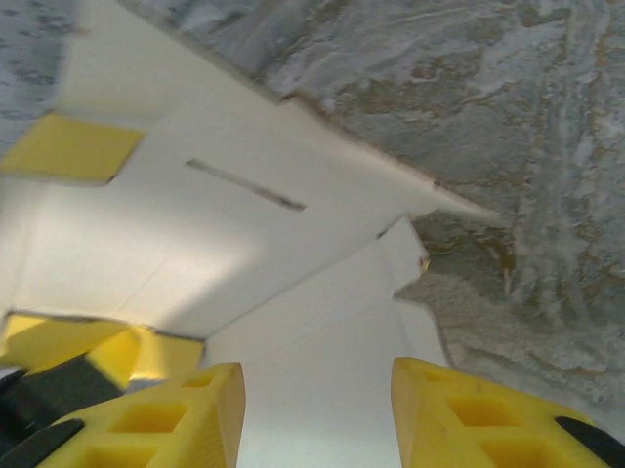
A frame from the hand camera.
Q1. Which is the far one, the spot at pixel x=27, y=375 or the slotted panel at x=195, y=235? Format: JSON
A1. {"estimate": "spot at pixel x=27, y=375"}

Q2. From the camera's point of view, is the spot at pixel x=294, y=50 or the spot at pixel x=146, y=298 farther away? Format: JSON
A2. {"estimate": "spot at pixel x=294, y=50"}

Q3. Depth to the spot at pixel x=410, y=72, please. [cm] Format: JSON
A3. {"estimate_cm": 28.3}

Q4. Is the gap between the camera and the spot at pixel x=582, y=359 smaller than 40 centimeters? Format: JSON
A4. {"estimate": true}

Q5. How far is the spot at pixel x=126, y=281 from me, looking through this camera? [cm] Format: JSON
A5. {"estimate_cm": 21.1}

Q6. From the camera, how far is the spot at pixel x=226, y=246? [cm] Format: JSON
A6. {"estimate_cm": 18.0}

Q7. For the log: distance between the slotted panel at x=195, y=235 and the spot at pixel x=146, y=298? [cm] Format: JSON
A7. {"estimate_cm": 8.9}

